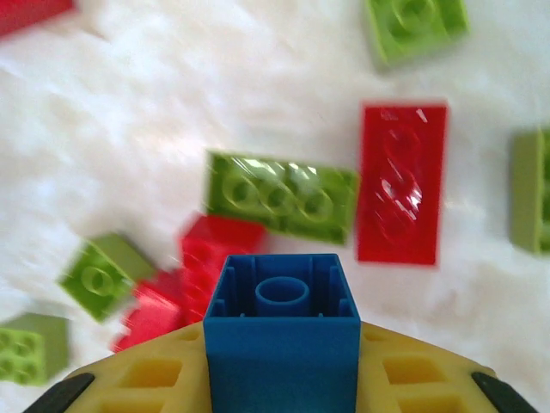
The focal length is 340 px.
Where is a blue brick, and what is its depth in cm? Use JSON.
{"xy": [284, 322], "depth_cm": 6.7}
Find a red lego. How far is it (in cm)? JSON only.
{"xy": [404, 137], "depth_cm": 13.0}
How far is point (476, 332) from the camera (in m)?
0.154
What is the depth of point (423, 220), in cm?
13.2
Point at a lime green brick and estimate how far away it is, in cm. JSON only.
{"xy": [301, 200], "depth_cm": 14.2}
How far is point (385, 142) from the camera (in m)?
0.131
